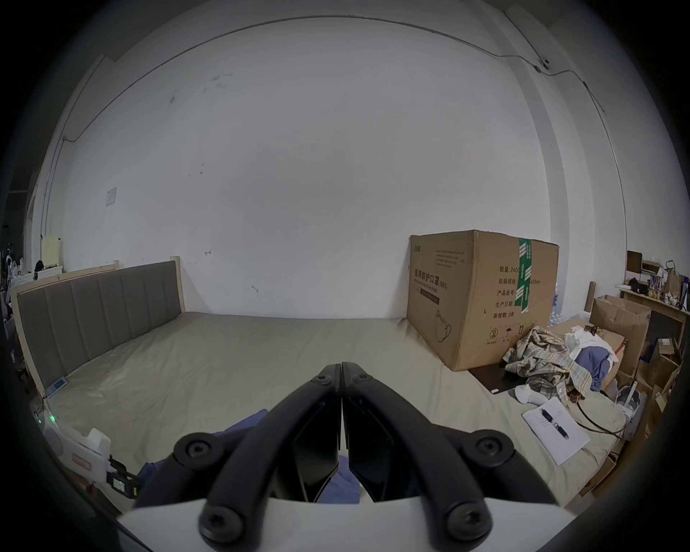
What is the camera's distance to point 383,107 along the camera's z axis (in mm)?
1014

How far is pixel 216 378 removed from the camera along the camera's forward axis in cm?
53.1

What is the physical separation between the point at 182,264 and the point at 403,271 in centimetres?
146.4

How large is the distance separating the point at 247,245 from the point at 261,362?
724 millimetres

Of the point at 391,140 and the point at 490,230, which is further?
the point at 490,230

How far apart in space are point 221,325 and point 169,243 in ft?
2.50

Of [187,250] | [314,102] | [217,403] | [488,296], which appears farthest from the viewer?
[187,250]

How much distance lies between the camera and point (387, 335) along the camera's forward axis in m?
0.96

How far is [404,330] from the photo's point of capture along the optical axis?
101.2 cm

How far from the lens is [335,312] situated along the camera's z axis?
120.2cm

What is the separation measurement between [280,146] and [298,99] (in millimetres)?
387

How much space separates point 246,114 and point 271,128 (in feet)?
0.84

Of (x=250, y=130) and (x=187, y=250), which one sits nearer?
(x=250, y=130)

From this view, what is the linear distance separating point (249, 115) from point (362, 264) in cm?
125.8

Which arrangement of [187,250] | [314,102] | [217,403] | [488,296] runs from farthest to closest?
[187,250]
[314,102]
[488,296]
[217,403]

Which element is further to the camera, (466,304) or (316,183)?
(316,183)

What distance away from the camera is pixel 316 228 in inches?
44.33

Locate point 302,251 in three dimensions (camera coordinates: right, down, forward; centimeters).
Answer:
(-24.4, -14.2, 114.2)

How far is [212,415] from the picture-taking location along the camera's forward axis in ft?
1.24

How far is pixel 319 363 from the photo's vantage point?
0.70 metres

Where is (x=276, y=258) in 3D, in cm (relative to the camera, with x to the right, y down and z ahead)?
(-39.8, -10.3, 114.1)

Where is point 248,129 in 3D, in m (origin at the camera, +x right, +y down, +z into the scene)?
(-0.625, -0.948, 1.001)

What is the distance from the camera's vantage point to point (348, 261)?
116.2 cm
